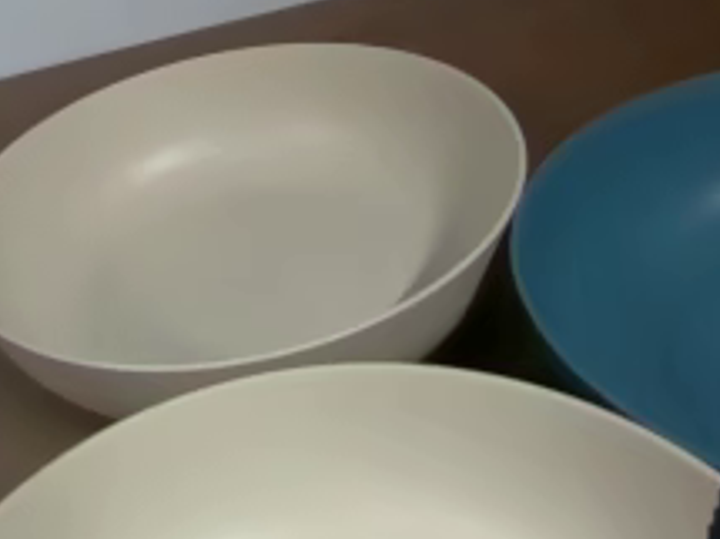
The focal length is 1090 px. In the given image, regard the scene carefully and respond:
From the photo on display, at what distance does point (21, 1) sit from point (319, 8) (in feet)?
0.55

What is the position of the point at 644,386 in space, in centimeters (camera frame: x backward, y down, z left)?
(-34.2, 3.3, -7.9)

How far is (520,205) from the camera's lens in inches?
13.69

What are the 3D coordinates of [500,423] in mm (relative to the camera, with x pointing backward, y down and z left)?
(-284, 37, -32)

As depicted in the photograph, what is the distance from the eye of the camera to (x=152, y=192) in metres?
0.46

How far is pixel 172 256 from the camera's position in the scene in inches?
16.87

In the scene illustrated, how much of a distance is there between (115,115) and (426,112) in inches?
5.32

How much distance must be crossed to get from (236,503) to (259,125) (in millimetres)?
215

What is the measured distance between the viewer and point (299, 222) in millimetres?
437

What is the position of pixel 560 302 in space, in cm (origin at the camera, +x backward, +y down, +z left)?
(-34.2, 0.9, -5.7)

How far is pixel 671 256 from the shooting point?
38.2cm

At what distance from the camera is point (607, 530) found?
0.27m

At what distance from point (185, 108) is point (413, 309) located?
191mm

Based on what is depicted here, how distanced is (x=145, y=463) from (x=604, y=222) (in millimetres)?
172

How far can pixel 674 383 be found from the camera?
34.7cm

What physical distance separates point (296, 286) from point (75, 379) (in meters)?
0.10

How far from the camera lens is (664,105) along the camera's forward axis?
38.0cm

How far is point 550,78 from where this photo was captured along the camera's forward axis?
1.677ft
